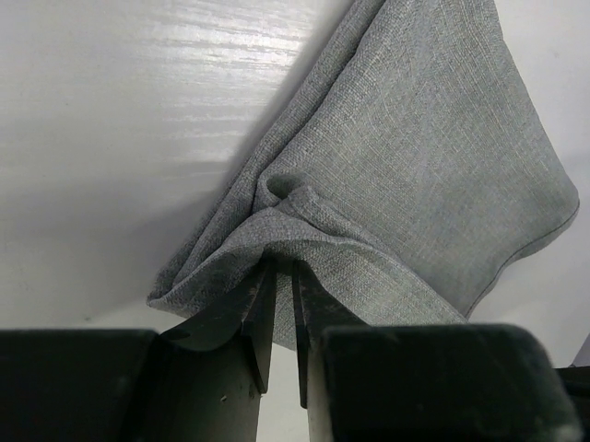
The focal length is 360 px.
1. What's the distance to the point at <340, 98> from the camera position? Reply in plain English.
The distance from the camera to the point at <340, 98> is 5.7in.
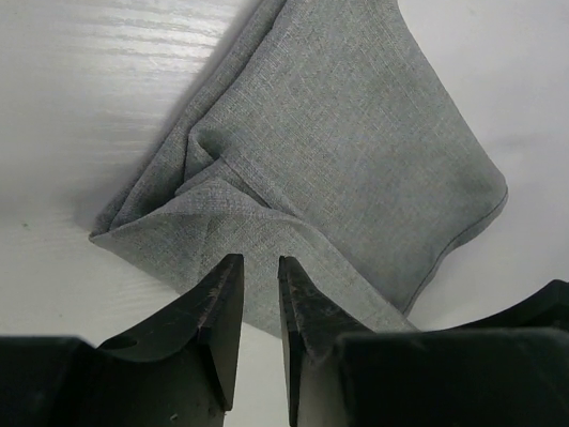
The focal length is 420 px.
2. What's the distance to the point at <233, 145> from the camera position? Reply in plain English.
The distance from the camera to the point at <233, 145> is 7.9in.
